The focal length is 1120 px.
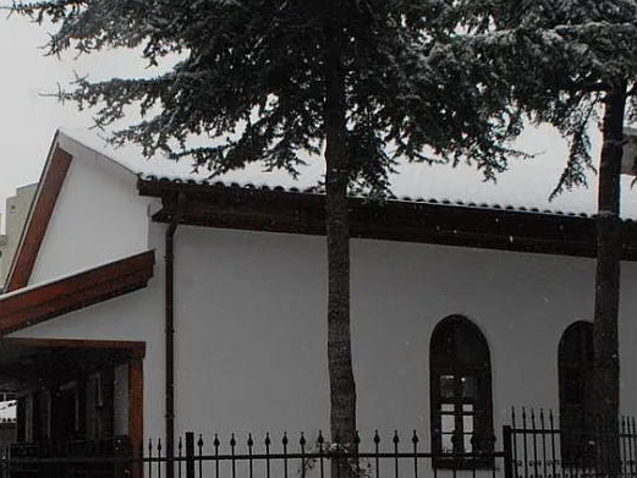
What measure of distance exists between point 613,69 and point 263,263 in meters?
4.51

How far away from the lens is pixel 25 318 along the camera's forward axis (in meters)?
11.2

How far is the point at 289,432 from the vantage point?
12551mm

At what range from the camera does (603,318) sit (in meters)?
11.8

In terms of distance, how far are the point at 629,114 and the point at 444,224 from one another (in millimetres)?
2408

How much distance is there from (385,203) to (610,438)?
3840mm

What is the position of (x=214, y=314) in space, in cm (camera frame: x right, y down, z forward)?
(-116, 85, 1249)

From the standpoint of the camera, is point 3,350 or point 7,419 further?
point 7,419

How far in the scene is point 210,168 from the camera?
1007 cm

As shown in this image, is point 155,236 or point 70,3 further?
point 155,236

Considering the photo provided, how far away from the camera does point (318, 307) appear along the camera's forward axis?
13.1 meters

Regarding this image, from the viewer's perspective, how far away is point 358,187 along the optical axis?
10.3 meters

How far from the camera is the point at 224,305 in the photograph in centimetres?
1258

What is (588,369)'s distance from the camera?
14.7 metres

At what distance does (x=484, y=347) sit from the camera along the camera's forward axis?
14.1 meters

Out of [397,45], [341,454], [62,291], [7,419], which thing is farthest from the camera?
[7,419]

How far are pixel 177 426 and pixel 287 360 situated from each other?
1.54 metres

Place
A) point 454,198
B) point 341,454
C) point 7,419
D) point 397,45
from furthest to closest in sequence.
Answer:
point 7,419 → point 454,198 → point 397,45 → point 341,454

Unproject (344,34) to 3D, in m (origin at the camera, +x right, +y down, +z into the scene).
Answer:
(0.20, -1.64, 9.22)

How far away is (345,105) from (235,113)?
93 cm

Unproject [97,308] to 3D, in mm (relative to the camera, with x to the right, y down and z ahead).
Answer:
(-2368, 744, 11855)

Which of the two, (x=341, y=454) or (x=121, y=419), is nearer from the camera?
(x=341, y=454)

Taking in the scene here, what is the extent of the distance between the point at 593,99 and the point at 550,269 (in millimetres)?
2788
